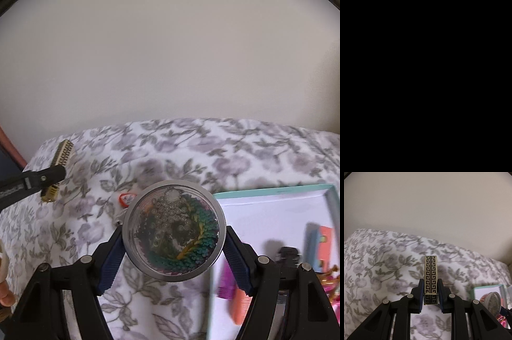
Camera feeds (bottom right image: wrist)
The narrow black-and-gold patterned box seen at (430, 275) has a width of 19mm.
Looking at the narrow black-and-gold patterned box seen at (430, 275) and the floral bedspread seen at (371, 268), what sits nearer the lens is the narrow black-and-gold patterned box.
